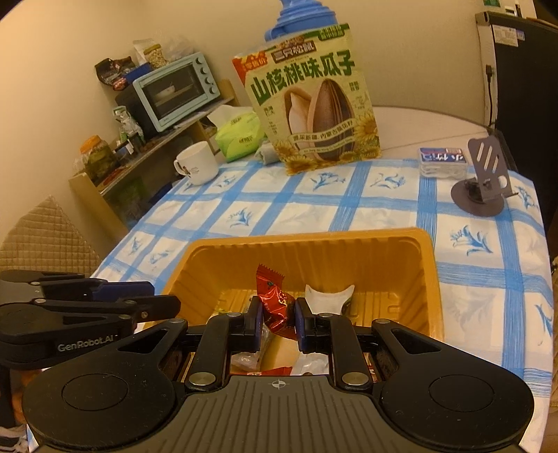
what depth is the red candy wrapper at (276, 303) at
Approx. 5.2 inches
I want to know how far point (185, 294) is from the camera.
Approx. 11.2 inches
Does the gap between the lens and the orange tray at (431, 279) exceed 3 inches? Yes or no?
Yes
